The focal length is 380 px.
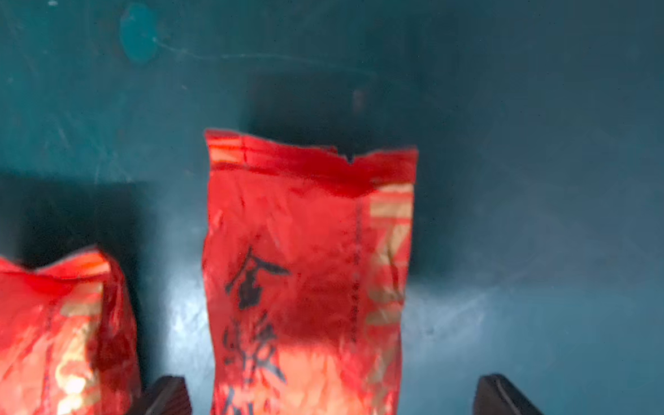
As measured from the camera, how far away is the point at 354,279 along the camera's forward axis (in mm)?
92

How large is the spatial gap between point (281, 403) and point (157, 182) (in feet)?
0.24

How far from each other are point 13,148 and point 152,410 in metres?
0.09

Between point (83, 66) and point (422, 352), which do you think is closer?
point (83, 66)

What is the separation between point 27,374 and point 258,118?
0.09 meters

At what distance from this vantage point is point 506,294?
127mm

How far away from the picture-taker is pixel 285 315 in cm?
9.3

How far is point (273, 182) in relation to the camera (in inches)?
3.61

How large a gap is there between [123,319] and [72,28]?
0.275ft

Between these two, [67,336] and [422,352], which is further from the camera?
[422,352]

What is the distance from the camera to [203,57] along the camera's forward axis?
10.9 cm

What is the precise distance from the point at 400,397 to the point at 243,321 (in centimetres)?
7.3

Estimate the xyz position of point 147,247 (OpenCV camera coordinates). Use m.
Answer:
(-0.061, 0.012, 0.126)

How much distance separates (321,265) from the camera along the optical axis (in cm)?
9.2

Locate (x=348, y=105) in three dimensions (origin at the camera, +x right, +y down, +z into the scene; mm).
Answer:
(5, -29, 112)

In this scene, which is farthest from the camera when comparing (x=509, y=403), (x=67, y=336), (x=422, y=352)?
(x=422, y=352)

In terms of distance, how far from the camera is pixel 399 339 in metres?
0.10

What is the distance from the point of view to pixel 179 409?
0.10 m

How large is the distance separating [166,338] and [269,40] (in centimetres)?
10.0

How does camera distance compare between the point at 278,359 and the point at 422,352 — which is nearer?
the point at 278,359

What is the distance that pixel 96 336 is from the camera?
11.0cm

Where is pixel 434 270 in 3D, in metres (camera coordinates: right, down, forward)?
(0.033, 0.019, 0.125)

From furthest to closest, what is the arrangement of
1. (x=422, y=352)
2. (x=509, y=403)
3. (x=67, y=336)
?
(x=422, y=352) > (x=67, y=336) > (x=509, y=403)
